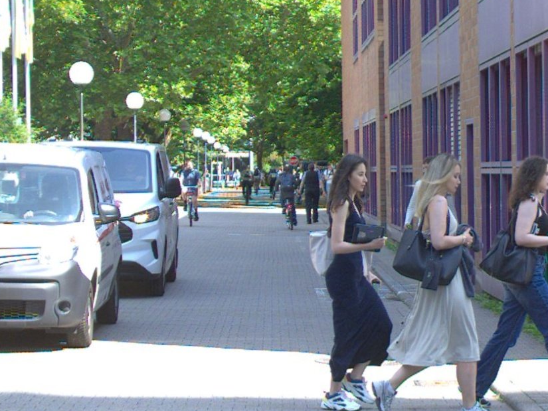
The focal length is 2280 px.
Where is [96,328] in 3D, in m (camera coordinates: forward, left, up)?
(19.71, 1.53, -1.06)

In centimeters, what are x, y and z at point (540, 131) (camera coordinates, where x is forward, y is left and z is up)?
(2374, -279, 77)

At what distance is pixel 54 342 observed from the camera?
20059 millimetres

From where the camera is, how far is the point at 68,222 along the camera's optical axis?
20.0 m

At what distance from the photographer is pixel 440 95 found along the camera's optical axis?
129 feet

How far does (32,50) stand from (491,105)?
52.0m

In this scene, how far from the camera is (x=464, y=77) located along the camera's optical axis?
33965 millimetres

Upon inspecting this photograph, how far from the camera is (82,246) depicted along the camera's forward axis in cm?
1954

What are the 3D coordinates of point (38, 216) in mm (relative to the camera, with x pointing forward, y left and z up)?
(21615, 2226, -102)

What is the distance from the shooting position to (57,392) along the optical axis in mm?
15774

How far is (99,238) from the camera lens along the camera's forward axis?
19.7 meters

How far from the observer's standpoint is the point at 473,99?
32.1 meters

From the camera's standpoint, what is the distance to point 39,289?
62.9ft
